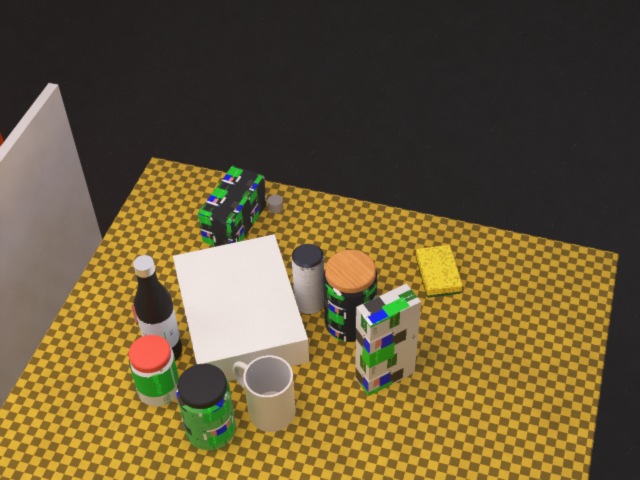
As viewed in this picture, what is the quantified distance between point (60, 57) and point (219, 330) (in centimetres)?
212.3

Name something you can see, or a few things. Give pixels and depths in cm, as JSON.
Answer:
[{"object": "bottle", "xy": [155, 305], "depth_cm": 150.3}, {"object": "box", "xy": [232, 207], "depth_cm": 173.8}]

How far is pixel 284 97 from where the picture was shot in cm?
323.2

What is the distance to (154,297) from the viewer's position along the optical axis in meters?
1.497

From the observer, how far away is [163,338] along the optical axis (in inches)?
59.65

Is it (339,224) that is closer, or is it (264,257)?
(264,257)

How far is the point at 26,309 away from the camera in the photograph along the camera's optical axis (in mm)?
1957

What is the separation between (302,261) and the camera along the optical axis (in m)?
1.582

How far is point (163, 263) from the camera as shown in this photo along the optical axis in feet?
5.777

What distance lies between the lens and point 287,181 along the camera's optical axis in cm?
297.0

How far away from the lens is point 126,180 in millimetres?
2987

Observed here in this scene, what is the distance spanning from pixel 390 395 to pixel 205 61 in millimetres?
2067

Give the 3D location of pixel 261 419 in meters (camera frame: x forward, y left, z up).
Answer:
(1.502, 0.091, -0.279)

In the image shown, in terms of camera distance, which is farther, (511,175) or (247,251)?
(511,175)

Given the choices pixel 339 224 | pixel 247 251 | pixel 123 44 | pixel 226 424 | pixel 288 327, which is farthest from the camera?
pixel 123 44

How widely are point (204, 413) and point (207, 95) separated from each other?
1983 mm

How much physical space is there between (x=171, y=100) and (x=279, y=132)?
0.402 m

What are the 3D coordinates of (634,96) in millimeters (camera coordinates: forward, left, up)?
(3200, -1043, 476)
